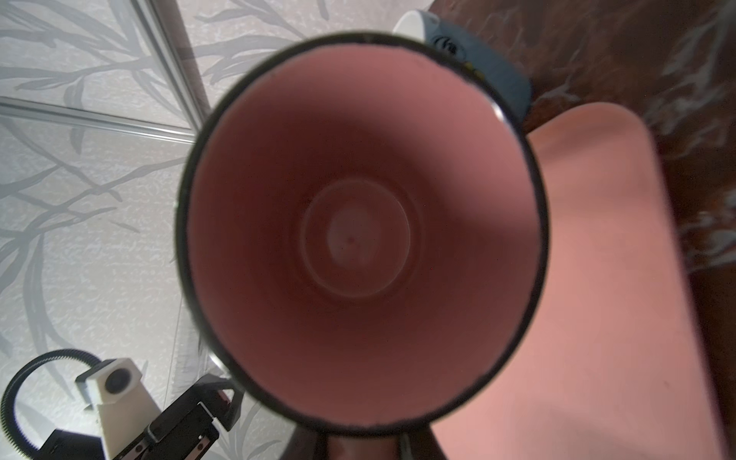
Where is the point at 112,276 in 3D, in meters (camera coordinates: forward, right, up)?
(0.662, -0.628, -0.106)

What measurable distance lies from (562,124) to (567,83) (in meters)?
0.032

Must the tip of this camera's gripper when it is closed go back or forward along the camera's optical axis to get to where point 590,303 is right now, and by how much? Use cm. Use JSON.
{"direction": "forward", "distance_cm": 5.6}

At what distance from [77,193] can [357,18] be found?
2.589ft

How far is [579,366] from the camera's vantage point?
153mm

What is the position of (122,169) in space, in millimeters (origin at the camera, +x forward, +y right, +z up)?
(697, -634, 158)

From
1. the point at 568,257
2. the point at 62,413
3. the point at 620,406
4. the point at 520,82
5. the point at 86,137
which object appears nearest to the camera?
the point at 620,406

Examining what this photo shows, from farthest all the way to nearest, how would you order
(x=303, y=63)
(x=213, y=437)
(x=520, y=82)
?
(x=520, y=82) → (x=213, y=437) → (x=303, y=63)

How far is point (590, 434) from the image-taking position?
146 mm

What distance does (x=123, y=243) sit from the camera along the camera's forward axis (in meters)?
0.677

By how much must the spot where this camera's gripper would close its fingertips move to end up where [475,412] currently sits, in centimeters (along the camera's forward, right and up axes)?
(13.2, 10.3, -9.7)

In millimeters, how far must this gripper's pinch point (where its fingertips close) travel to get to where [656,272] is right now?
152

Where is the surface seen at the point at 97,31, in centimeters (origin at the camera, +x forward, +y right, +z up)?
(45.4, -45.6, 33.0)

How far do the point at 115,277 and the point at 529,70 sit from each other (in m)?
0.914

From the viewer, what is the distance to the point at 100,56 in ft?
1.650

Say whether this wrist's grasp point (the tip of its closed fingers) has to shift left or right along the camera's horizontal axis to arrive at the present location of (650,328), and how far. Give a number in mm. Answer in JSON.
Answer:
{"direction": "right", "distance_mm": 143}

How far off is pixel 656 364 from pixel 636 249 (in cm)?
5.2

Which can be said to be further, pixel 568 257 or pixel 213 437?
pixel 568 257

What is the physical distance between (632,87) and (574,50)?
0.049m

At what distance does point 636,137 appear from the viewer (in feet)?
0.421

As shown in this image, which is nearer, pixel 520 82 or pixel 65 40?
pixel 520 82

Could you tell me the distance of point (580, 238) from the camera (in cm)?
15.7

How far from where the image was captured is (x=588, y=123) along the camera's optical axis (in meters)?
0.152

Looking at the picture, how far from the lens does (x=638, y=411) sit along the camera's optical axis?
0.420 feet

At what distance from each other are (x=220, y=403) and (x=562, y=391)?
19.3 centimetres

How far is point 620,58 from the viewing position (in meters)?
0.145

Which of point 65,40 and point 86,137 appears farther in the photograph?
point 86,137
